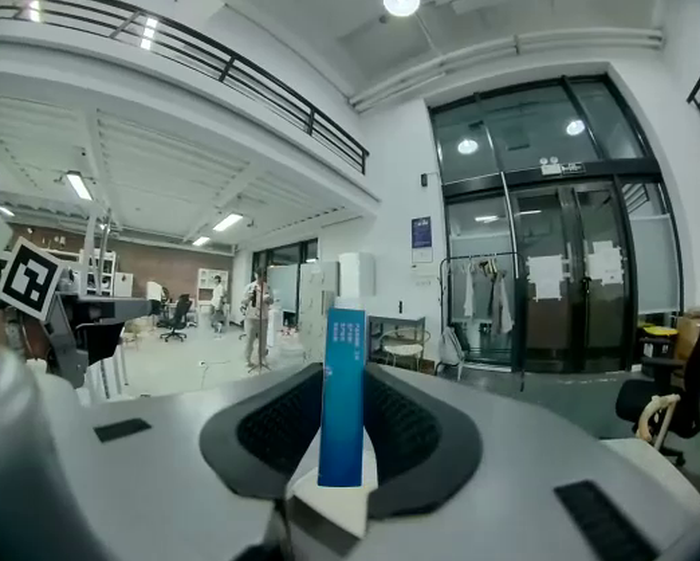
> Tell me how far into the scene the spot at pixel column 291, row 356 sits, measured from the camera.
3.52 m
> Estimate how far from the lens the spot at pixel column 447, row 303 is.
2.60 m
> From where the camera sits, does the spot at pixel column 526, row 223 lie nearer than the spot at pixel column 384, row 177? Return a boolean.
true
